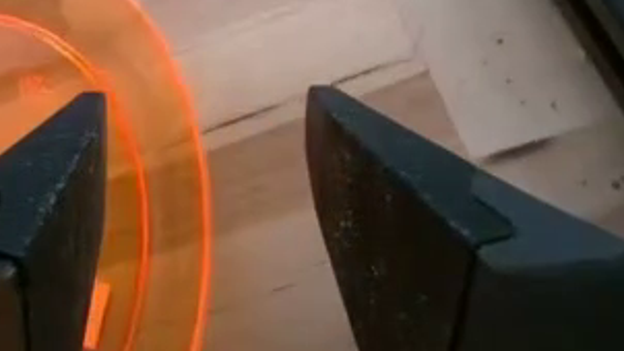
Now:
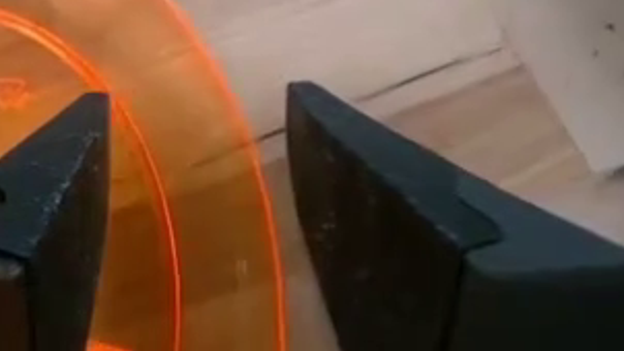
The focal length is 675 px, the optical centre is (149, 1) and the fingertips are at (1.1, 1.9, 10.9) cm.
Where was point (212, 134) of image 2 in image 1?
[178, 123]
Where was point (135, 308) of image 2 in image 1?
[117, 253]
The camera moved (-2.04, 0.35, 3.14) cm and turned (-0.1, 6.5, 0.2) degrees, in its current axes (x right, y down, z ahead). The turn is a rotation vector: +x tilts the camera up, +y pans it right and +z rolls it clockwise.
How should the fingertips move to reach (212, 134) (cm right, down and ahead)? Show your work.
In image 1: (178, 123)
Lens distortion: small
Corrected for the turn = (178, 123) rotated by (0.1, -6.5, -0.2) degrees = (102, 122)
Parallax in x = 102 - 212 = -110 px
Pixels from centre = 102 - 149 = -47 px
Depth = (focal length * move right - pixels from centre * move ahead) / parallax = (675 * (-2.04) - (-47) * 3.14) / (-110) = (-1377 - (-147.58)) / (-110) = -1229.42 / (-110) = 11.2 cm
Right of the camera = (x - centre x) * depth / focal length = (212 - 149) * 11.2 / 675 = 1.0 cm
Down from the camera = (y - centre y) * depth / focal length = (134 - 1) * 11.2 / 675 = 2.2 cm
Offset = (right, down, depth) - fingertips = (1.0, 2.2, 11.2) - (1.1, 1.9, 10.9) = (-0.1, 0.3, 0.3) cm
Would closing now pinch that exact spot? yes
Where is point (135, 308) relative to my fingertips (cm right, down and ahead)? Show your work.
In image 1: (117, 253)
Lens distortion: small
Corrected for the turn = (117, 253) rotated by (0.1, -6.5, -0.2) degrees = (40, 255)
Parallax in x = 40 - 135 = -95 px
Pixels from centre = 40 - 149 = -109 px
Depth = (focal length * move right - pixels from centre * move ahead) / parallax = (675 * (-2.04) - (-109) * 3.14) / (-95) = (-1377 - (-342.26)) / (-95) = -1034.74 / (-95) = 10.9 cm
Right of the camera = (x - centre x) * depth / focal length = (135 - 149) * 10.9 / 675 = -0.2 cm
Down from the camera = (y - centre y) * depth / focal length = (308 - 1) * 10.9 / 675 = 5.0 cm
Offset = (right, down, depth) - fingertips = (-0.2, 5.0, 10.9) - (1.1, 1.9, 10.9) = (-1.3, 3.1, 0.0) cm
Would closing now pinch that exact spot? no
